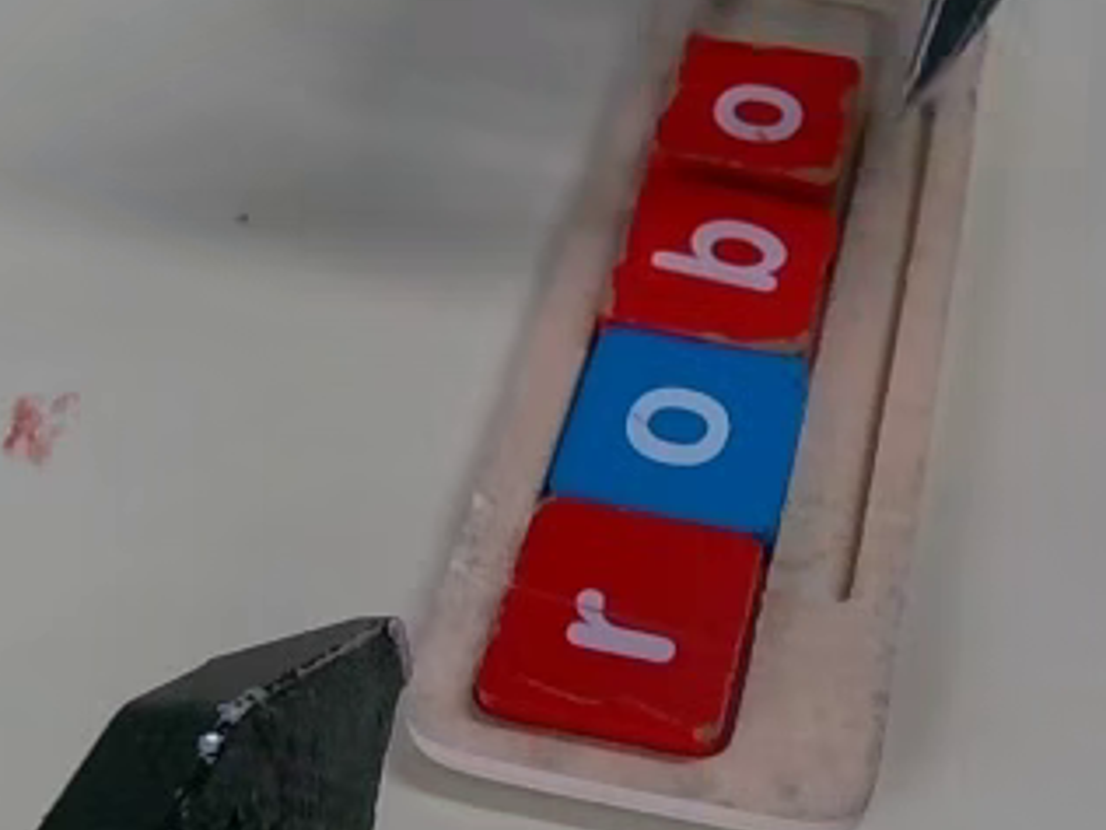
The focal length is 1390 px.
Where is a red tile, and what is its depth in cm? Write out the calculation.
Location: (624, 628)
Endpoints: (504, 602), (747, 653)
Apparent size = √((747 - 504)² + (653 - 602)²) = 248 px
Physical size ≈ 3.1 cm
Depth = focal length × physical size / apparent size = 1390 × 3.1 / 248 = 17.4 cm
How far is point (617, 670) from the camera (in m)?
0.17
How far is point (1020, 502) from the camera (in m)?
0.20
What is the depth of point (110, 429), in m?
0.19
